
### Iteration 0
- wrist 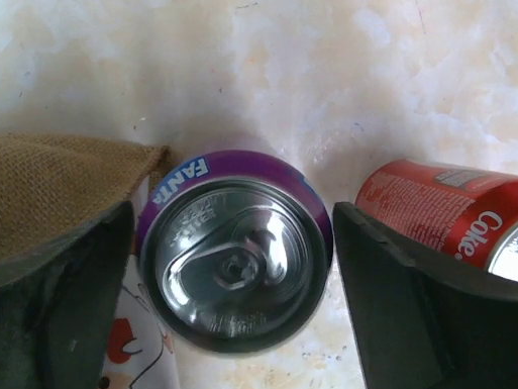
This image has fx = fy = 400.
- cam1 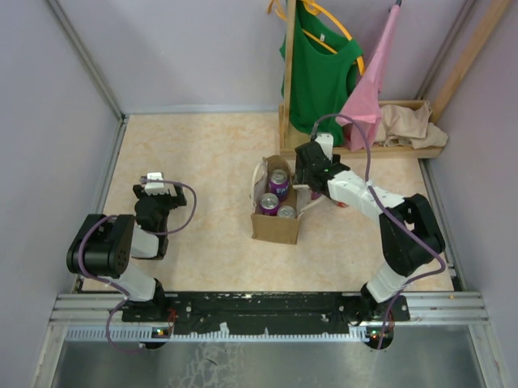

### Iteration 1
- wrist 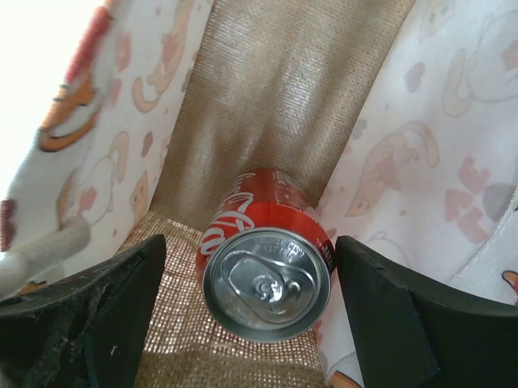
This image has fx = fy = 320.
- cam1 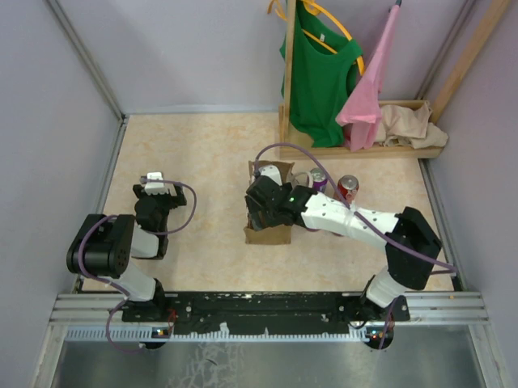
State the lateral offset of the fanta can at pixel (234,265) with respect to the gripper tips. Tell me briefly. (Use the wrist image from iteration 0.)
Something like 0.1 cm right.
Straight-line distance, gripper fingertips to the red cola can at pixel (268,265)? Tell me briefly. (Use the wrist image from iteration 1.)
About 2.2 cm straight-line.
